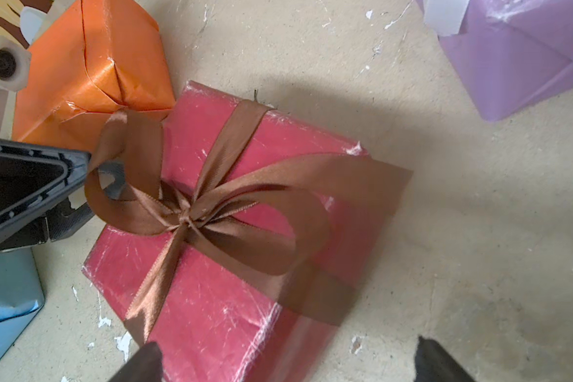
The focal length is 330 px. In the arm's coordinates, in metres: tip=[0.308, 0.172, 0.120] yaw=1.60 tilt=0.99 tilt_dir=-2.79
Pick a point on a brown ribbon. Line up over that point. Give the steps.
Brown ribbon: pixel (267, 257)
Spot straight below the gripper: (374, 353)
Gap right in the picture ≈ -0.023 m
Gap up in the picture ≈ 0.036 m
Picture right, in the arm's axes = (cos(yaw), sin(yaw)) = (cos(1.60), sin(1.60)) = (-0.029, 1.000)
Picture up, in the arm's axes = (-sin(yaw), cos(yaw)) = (-1.000, -0.029)
Move = gap right × picture right + gap up × picture up = -0.023 × (-0.029, 1.000) + 0.036 × (-1.000, -0.029) = (-0.035, -0.024) m
New position = tip + move = (0.308, 0.172) + (-0.035, -0.024) = (0.273, 0.148) m
Distance to move = √((-0.035)² + (-0.024)²) = 0.042 m
Lined up already (within 0.02 m)? 0.042 ≥ 0.02, so no
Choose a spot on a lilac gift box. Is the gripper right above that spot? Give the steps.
Lilac gift box: pixel (548, 30)
Spot straight below the gripper: (374, 353)
Gap right in the picture ≈ 0.101 m
Gap up in the picture ≈ 0.115 m
Picture right, in the arm's axes = (cos(yaw), sin(yaw)) = (cos(1.60), sin(1.60)) = (-0.029, 1.000)
Picture up, in the arm's axes = (-sin(yaw), cos(yaw)) = (-1.000, -0.029)
Move = gap right × picture right + gap up × picture up = 0.101 × (-0.029, 1.000) + 0.115 × (-1.000, -0.029) = (-0.118, 0.098) m
New position = tip + move = (0.308, 0.172) + (-0.118, 0.098) = (0.190, 0.270) m
Distance to move = √((-0.118)² + 0.098²) = 0.153 m
Lined up (within 0.02 m)? 0.153 ≥ 0.02, so no
